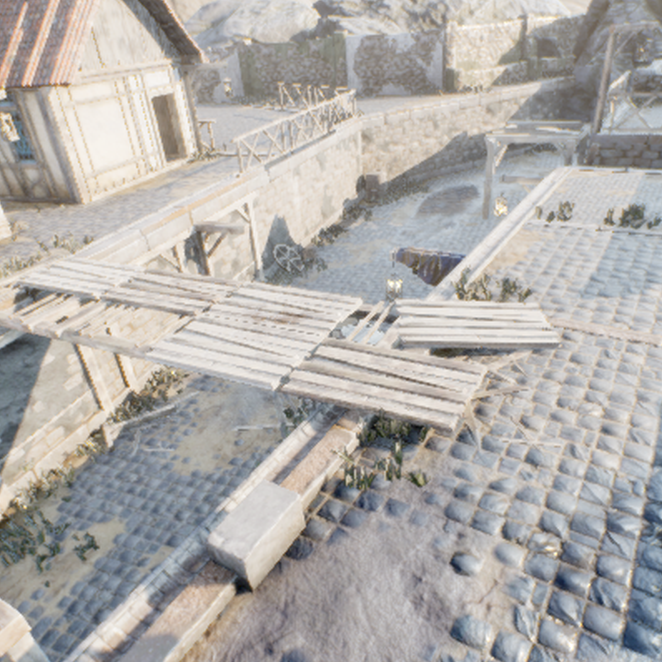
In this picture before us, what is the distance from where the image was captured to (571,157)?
18941 mm

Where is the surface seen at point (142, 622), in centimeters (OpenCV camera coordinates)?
(-143, 222, 388)

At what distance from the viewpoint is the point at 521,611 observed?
3.74 m

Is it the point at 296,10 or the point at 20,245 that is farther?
the point at 296,10

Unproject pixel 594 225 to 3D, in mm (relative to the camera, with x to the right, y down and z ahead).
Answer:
(5157, -2021, 10565)

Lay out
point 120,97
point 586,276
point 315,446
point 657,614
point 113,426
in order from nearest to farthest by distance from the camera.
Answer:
point 657,614, point 315,446, point 586,276, point 113,426, point 120,97

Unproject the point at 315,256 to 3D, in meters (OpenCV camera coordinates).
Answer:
(-0.56, -2.59, 19.45)

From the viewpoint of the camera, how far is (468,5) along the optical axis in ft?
120

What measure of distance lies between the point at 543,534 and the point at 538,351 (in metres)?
2.97

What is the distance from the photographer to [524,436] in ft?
17.7

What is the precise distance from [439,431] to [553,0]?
44.6 meters

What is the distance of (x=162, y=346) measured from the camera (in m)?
7.12

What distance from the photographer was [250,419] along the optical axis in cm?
1134

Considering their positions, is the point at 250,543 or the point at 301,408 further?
the point at 301,408

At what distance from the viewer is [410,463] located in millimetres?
5184

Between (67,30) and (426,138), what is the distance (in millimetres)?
17200

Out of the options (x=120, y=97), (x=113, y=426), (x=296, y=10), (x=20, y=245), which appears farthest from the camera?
(x=296, y=10)

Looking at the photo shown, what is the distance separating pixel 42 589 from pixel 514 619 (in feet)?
24.5

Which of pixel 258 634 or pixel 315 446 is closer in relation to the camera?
pixel 258 634

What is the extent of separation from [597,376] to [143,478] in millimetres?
8049

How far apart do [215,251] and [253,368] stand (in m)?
9.28

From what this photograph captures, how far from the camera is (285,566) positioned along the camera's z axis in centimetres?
424

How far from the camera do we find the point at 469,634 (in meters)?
3.62
